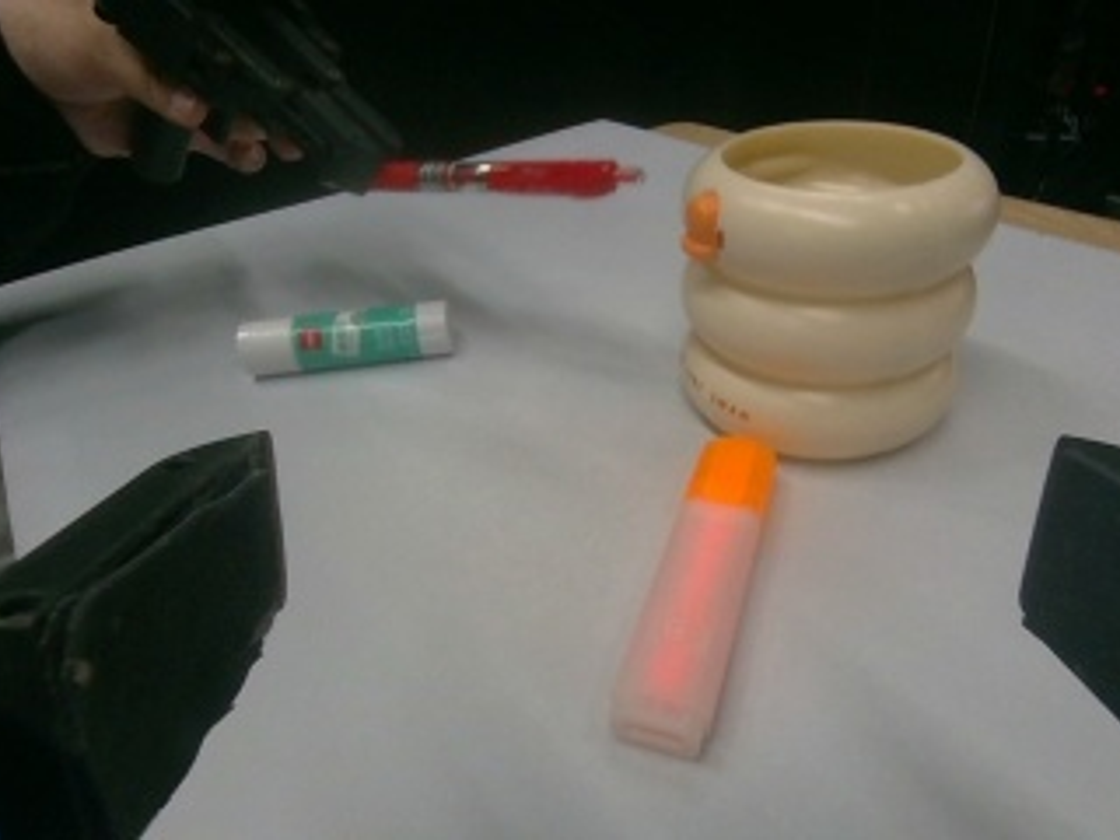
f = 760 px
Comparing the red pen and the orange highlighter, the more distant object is the red pen.
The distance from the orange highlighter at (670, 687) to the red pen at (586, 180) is 17.3 centimeters.
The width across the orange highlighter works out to 2.5 centimeters.
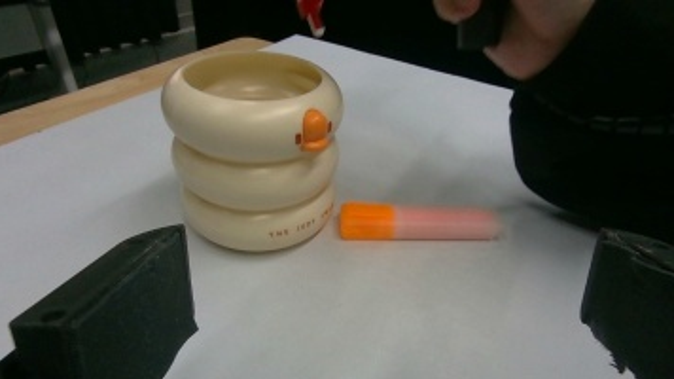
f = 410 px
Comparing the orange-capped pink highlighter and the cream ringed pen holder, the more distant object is the orange-capped pink highlighter.
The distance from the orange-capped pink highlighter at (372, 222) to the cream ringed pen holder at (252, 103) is 11.3 centimeters.
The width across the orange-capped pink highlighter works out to 2.3 centimeters.
